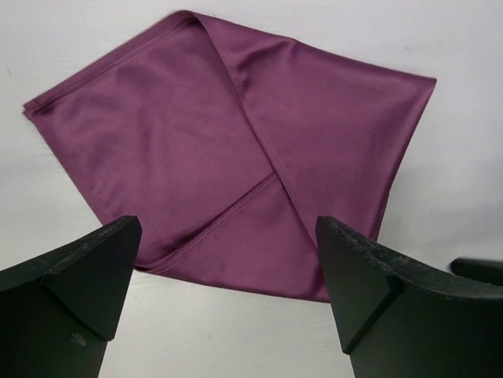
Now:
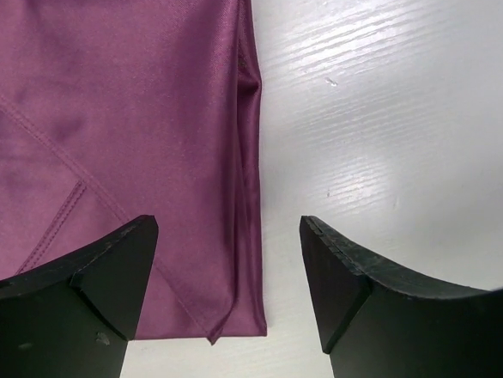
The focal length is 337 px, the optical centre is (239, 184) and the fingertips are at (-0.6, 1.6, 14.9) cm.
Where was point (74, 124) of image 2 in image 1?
[287, 132]
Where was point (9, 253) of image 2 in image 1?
[200, 210]
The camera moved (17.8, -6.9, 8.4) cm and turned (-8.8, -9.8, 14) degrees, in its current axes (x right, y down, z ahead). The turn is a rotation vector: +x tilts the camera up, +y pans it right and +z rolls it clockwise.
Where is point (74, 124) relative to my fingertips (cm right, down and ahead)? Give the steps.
Match in image 1: (287, 132)
Lens distortion: small
With the camera's turn undone = (287, 132) rotated by (8.8, 9.8, -14) degrees = (329, 56)
Shift in x = 329 - 74 = 255 px
Pixels from centre = 329 - 239 = 90 px
Depth = (focal length · move right - pixels from centre · move ahead) / shift = (337 · 17.8 - 90 · 8.4) / 255 = (5998.6 - 756) / 255 = 5242.6 / 255 = 20.6 cm
Right of the camera = (x - centre x) · depth / focal length = (74 - 239) · 20.6 / 337 = -10.1 cm
Down from the camera = (y - centre y) · depth / focal length = (124 - 184) · 20.6 / 337 = -3.7 cm
From the fingertips = (right, down, depth) - fingertips = (-10.1, -3.7, 20.6) - (-0.6, 1.6, 14.9) = (-9.5, -5.3, 5.7) cm
Is that point where the fingertips would close? no
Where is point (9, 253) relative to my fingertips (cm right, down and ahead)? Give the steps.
Match in image 1: (200, 210)
Lens distortion: small
With the camera's turn undone = (200, 210) rotated by (8.8, 9.8, -14) degrees = (258, 160)
Shift in x = 258 - 9 = 249 px
Pixels from centre = 258 - 239 = 19 px
Depth = (focal length · move right - pixels from centre · move ahead) / shift = (337 · 17.8 - 19 · 8.4) / 249 = (5998.6 - 159.6) / 249 = 5839 / 249 = 23.4 cm
Right of the camera ≈ -16.2 cm
Down from the camera ≈ 4.8 cm
From the fingertips = (right, down, depth) - fingertips = (-16.2, 4.8, 23.4) - (-0.6, 1.6, 14.9) = (-15.6, 3.2, 8.5) cm
Is that point where the fingertips would close? no
